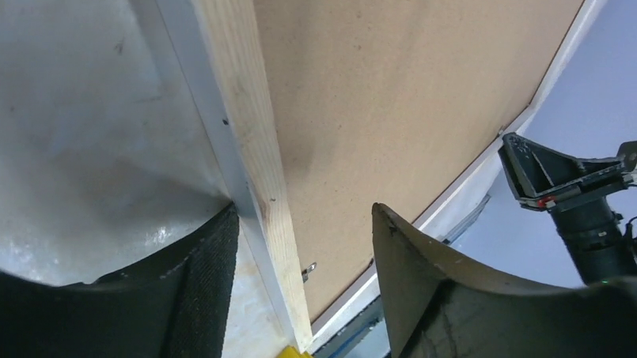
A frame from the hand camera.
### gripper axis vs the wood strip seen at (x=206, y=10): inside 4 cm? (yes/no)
No

